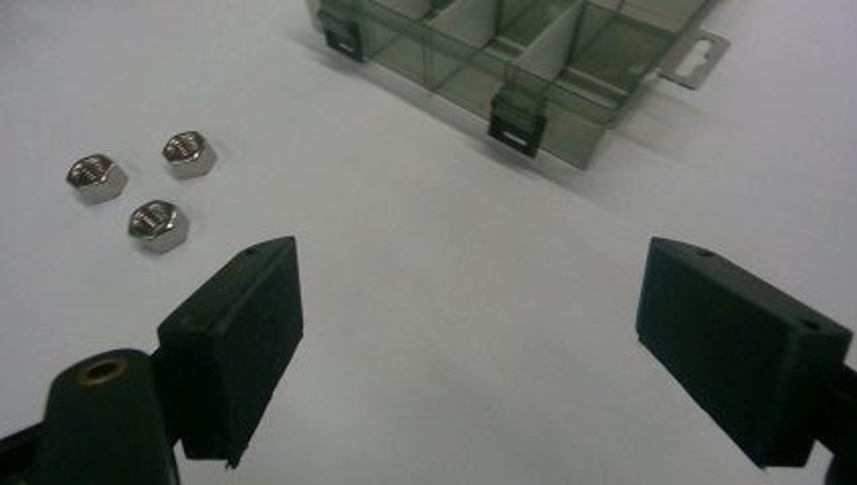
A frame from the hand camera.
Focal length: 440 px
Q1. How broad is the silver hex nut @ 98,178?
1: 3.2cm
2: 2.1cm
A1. 2

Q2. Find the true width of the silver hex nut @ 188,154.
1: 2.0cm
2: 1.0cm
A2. 1

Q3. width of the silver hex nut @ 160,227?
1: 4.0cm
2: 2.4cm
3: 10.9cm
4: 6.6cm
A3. 2

